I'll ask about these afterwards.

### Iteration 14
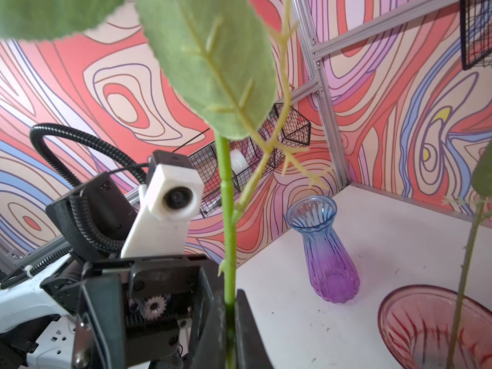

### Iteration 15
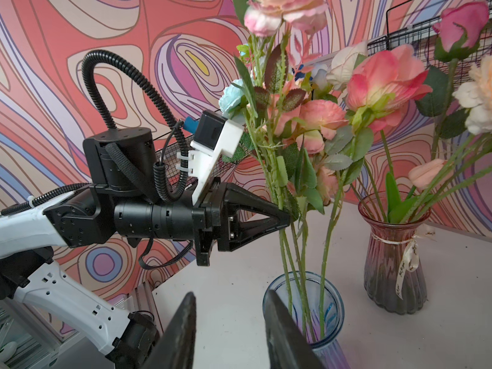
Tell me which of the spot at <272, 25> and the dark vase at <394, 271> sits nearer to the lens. spot at <272, 25>
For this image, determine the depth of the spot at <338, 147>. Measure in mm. 261
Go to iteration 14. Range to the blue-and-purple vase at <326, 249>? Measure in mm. 440
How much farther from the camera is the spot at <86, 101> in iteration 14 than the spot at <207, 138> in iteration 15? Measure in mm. 280
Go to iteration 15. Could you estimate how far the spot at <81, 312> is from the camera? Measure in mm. 354
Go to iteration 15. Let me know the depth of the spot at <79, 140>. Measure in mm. 546
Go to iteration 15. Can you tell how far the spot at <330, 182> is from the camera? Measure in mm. 268
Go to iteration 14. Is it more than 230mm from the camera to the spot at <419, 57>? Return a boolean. True
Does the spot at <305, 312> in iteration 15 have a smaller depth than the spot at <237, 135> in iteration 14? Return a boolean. False
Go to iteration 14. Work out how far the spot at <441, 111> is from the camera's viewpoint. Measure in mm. 511
